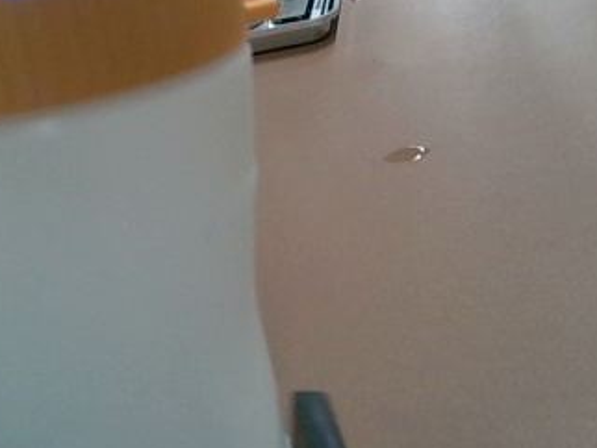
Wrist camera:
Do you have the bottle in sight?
Yes

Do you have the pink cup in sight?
No

